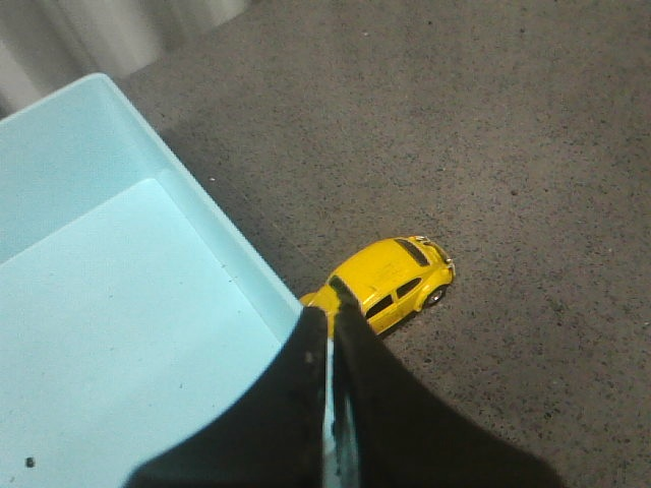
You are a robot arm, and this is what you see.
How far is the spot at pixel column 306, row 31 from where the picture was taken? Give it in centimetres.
52.1 cm.
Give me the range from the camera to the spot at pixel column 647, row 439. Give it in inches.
9.6 in.
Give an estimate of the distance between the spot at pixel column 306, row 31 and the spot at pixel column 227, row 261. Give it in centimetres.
30.8 cm.
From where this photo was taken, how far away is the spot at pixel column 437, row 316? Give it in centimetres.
30.3 cm.
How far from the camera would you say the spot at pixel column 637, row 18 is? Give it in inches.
17.5 in.
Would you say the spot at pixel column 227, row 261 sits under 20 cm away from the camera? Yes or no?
No.
